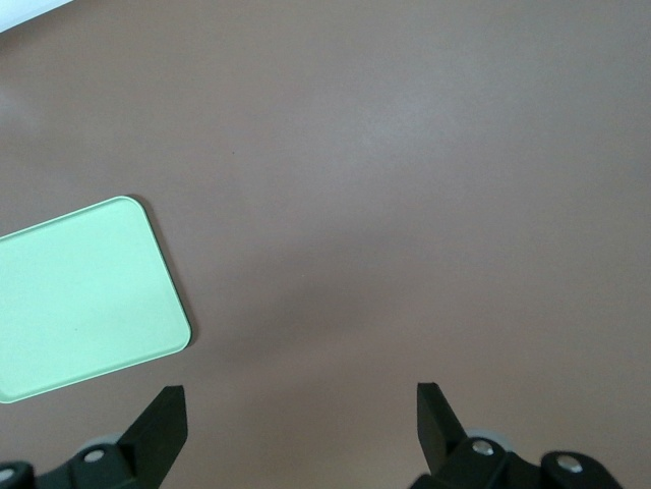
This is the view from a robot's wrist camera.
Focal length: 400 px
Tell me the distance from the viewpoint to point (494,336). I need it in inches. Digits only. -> 24.4
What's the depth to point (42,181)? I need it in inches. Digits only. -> 24.3
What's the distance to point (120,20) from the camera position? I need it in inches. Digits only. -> 22.6
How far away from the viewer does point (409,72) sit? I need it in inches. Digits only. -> 22.2
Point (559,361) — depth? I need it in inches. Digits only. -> 24.4
